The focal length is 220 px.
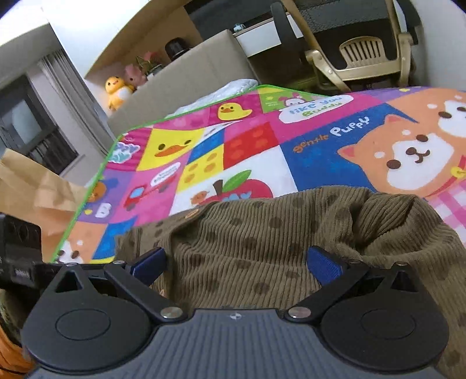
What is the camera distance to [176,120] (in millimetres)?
702

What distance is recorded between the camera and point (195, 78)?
1.22 metres

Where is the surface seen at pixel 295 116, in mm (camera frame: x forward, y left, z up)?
(344, -104, 142)

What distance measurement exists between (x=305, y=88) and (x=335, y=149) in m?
1.23

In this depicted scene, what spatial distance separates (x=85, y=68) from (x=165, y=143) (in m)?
1.80

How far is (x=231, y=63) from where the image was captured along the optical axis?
1.10 metres

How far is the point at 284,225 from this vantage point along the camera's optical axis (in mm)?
144

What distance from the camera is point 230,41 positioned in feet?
3.31

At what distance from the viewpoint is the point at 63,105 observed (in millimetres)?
1883

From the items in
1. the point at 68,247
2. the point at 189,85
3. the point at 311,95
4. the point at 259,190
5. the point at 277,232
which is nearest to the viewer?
the point at 277,232

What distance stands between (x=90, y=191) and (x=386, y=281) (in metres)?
0.61

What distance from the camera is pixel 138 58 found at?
1.40m

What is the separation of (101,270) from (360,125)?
0.31m

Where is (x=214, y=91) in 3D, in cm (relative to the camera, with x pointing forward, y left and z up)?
(124.9, 14.0, 68.0)

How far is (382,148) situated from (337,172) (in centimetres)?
6.4

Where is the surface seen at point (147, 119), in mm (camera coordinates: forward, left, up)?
(1544, 712, 634)

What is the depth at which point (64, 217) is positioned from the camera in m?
0.42

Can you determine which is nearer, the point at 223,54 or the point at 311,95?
the point at 311,95

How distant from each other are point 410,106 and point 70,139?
2983mm

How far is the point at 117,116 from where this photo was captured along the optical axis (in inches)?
64.08

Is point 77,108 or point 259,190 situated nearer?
point 259,190

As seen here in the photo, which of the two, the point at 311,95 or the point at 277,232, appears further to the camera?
the point at 311,95

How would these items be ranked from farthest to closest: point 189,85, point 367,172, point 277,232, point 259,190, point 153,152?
point 189,85, point 153,152, point 259,190, point 367,172, point 277,232
